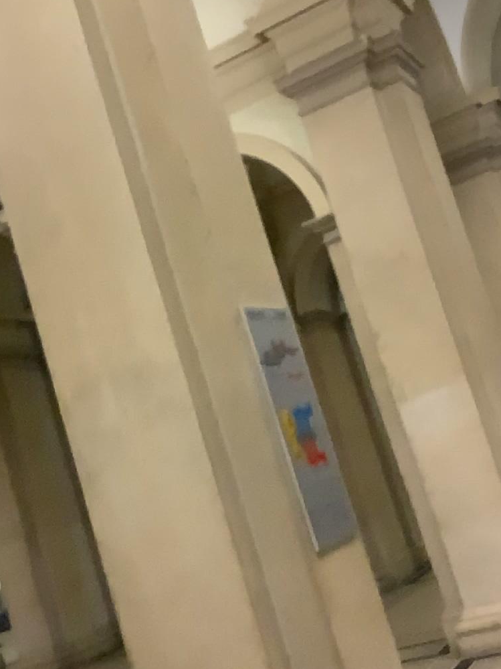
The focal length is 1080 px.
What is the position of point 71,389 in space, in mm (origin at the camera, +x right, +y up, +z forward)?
(-643, -198, 3867)

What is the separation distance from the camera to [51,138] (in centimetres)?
389

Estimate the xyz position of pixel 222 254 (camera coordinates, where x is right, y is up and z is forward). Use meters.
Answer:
(-0.10, 0.29, 3.91)

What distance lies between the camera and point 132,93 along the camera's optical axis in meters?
3.89

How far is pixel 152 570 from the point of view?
3.73 metres

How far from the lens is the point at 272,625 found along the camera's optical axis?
11.9 feet

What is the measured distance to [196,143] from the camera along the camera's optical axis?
3.95 meters

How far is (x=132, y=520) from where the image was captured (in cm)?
376

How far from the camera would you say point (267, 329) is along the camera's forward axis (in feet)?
12.9

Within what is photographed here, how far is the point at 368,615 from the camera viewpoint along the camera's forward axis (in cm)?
385

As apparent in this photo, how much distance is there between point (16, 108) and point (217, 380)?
1.27m

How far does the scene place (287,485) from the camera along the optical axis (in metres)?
3.74

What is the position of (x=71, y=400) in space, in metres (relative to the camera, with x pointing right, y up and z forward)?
(-0.64, -0.23, 3.87)
